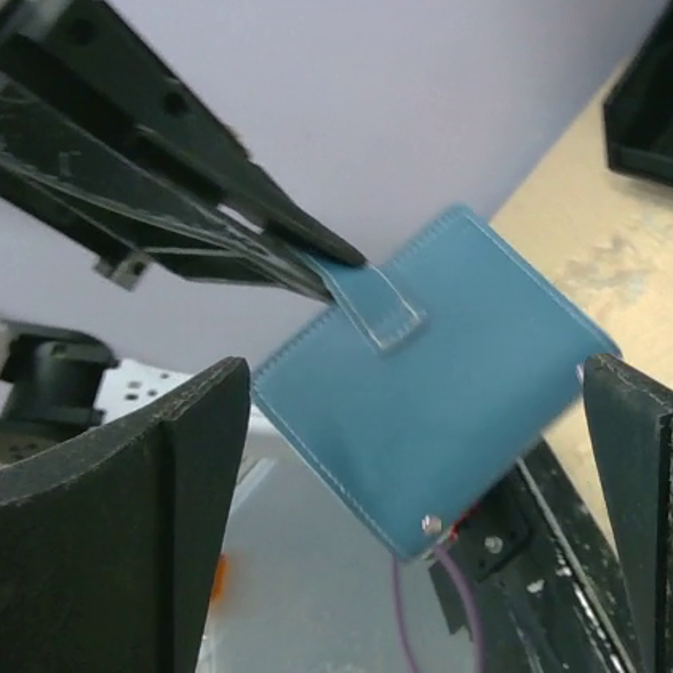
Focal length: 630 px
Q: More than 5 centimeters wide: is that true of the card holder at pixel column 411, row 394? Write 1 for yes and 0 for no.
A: 1
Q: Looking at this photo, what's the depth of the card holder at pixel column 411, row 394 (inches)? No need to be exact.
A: 8
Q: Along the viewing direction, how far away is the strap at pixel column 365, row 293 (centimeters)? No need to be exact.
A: 22
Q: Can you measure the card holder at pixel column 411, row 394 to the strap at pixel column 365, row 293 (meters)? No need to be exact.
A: 0.04
